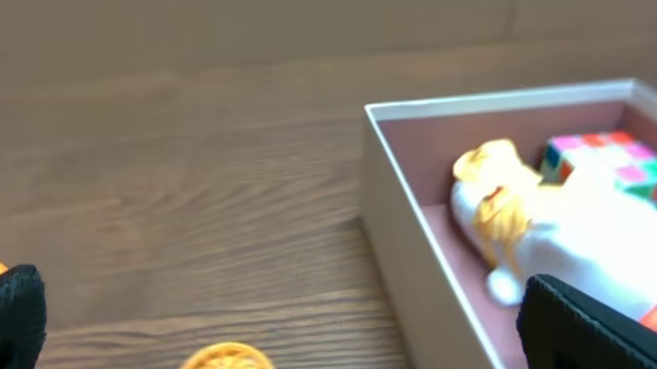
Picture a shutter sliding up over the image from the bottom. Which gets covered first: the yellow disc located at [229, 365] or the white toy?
The yellow disc

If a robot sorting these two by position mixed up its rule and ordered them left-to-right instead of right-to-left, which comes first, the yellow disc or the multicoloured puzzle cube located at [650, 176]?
The yellow disc

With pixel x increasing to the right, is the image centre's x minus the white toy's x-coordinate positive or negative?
Negative

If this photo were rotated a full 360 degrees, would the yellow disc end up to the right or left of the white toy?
Left

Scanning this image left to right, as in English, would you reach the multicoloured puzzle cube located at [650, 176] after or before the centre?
After

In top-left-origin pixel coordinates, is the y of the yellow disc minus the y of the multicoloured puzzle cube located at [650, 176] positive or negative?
Positive

